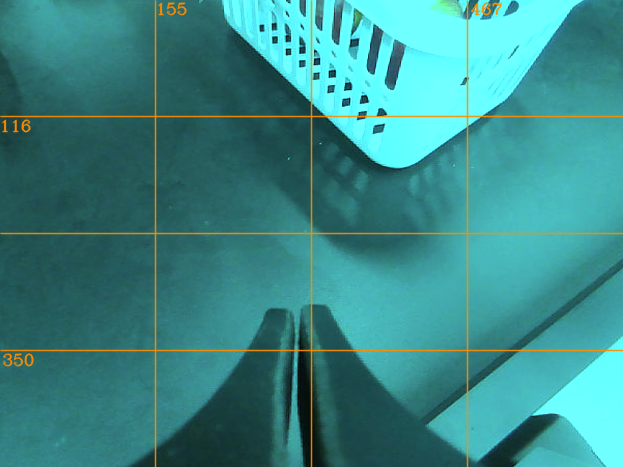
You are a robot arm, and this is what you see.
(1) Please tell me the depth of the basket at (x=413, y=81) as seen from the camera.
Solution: 30.6 centimetres
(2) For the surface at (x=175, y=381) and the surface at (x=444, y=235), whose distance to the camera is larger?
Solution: the surface at (x=444, y=235)
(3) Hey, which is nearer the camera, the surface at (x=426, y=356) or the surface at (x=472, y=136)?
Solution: the surface at (x=426, y=356)
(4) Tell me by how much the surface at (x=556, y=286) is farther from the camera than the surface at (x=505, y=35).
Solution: 9.4 centimetres
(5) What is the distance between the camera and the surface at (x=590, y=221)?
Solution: 38.4 centimetres
